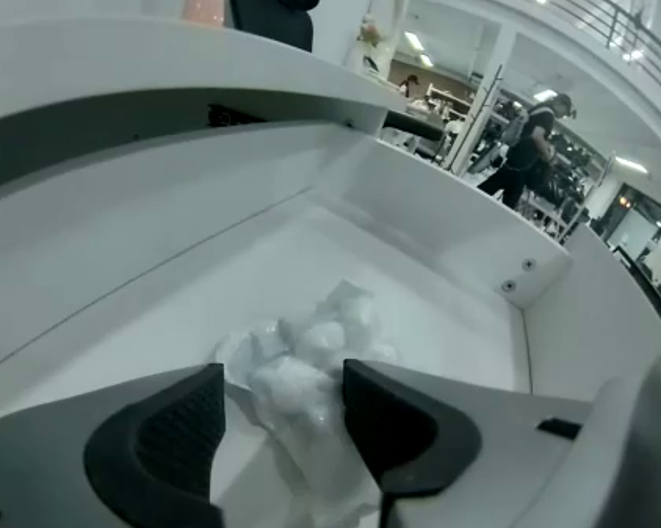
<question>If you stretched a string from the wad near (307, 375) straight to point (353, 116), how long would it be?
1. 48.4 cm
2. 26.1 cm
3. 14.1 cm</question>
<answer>2.</answer>
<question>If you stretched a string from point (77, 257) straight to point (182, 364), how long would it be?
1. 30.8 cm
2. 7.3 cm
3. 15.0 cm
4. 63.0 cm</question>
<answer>2.</answer>
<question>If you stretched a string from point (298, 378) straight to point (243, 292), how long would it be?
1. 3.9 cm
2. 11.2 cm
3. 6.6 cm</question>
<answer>3.</answer>
